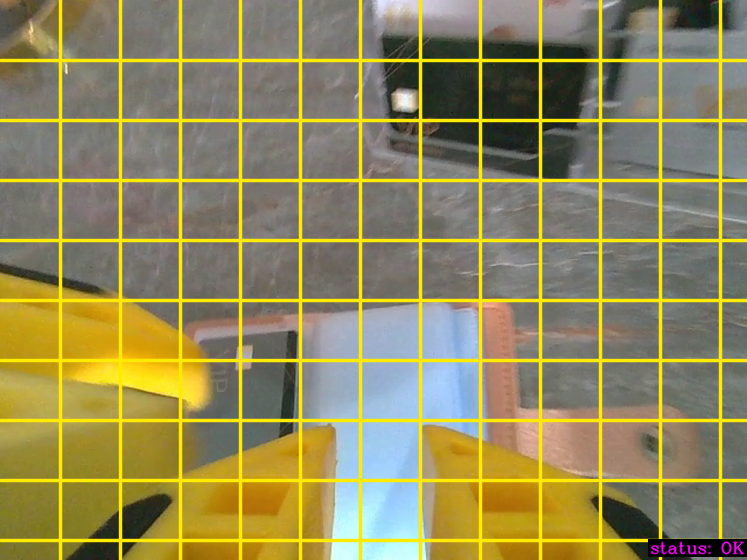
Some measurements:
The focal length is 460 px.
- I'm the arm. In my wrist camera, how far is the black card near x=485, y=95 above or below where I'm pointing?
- Up: 0.058 metres.
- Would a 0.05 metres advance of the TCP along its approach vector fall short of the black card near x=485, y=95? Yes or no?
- Yes.
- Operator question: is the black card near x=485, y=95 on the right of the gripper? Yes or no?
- Yes.
